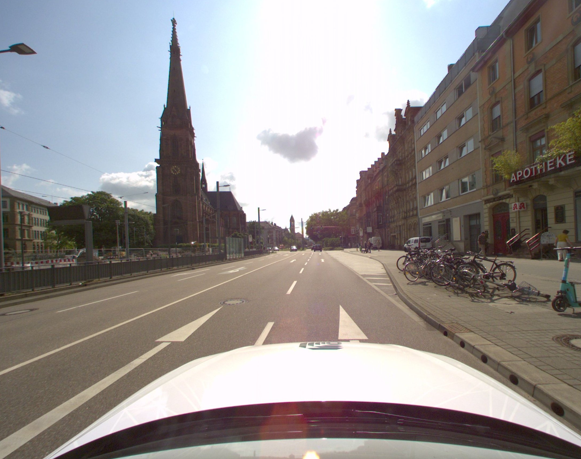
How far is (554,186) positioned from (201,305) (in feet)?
62.6

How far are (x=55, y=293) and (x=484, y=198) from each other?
86.6 feet

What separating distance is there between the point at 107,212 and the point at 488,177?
89.0 metres

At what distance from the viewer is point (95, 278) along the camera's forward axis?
1328cm

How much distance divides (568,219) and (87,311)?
69.9 ft

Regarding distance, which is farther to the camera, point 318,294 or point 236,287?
point 236,287

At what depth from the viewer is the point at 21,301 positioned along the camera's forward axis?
9.64 m

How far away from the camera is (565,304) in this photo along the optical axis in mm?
4380

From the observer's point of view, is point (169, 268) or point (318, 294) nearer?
point (318, 294)

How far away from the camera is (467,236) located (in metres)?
22.5

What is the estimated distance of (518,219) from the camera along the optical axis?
629 inches

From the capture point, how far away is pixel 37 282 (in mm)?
10758

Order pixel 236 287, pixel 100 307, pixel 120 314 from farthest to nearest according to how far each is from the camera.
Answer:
pixel 236 287, pixel 100 307, pixel 120 314

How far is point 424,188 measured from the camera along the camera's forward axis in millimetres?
31240

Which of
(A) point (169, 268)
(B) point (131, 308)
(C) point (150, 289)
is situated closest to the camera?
(B) point (131, 308)

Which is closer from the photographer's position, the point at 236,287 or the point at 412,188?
the point at 236,287

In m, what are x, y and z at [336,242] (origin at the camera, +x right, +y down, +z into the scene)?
(12.56, 3.48, 68.69)

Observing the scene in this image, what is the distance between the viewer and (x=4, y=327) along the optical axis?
614cm

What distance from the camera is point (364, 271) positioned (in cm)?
1341

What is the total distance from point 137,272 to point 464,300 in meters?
16.7

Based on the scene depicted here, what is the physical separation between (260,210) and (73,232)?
54624 millimetres

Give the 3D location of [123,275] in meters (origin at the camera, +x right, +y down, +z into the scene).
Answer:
(-8.92, 2.50, 15.00)

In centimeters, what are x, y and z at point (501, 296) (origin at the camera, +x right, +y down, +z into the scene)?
(529, 163, 588)
